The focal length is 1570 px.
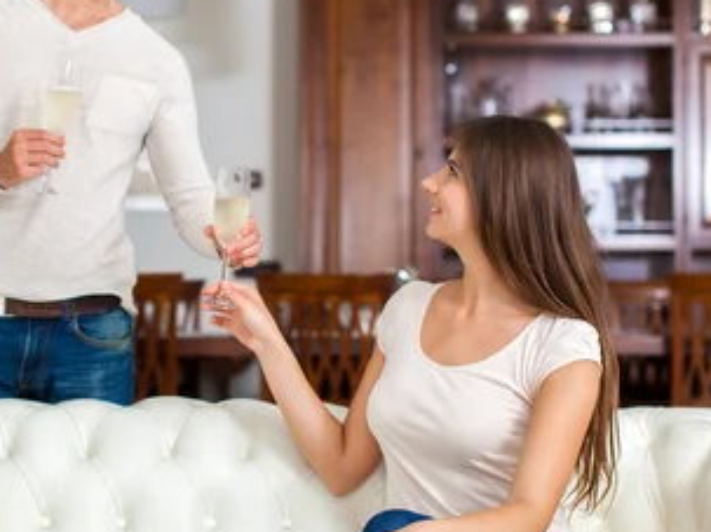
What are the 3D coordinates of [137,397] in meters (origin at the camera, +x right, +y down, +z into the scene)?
(-0.62, 0.37, 4.45)

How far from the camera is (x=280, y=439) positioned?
2.47 meters

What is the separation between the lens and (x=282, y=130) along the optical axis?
6511mm

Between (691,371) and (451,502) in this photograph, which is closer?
(451,502)

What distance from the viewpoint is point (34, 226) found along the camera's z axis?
8.24ft

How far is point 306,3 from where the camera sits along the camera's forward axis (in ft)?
20.2

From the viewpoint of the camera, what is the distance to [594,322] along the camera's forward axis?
84.2 inches

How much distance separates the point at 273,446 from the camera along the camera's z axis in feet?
8.08

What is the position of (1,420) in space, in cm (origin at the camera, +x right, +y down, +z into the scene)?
(-56, 24, 245)

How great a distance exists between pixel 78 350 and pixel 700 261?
4288 millimetres

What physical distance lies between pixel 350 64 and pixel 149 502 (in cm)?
393

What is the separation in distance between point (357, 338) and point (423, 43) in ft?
7.22

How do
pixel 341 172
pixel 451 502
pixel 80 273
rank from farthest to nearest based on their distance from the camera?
pixel 341 172, pixel 80 273, pixel 451 502

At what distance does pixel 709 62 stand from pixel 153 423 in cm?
428

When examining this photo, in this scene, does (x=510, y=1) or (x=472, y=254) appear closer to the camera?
(x=472, y=254)

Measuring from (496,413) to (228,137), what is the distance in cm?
451

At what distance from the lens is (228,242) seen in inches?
89.7

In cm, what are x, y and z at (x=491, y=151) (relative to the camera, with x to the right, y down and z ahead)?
(18, -16, 216)

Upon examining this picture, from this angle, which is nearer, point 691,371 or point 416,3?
point 691,371

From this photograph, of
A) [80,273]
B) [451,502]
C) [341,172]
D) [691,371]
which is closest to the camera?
[451,502]

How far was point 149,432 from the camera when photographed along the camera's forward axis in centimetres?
247

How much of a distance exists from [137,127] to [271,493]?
65 centimetres

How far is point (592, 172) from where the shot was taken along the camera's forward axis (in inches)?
258
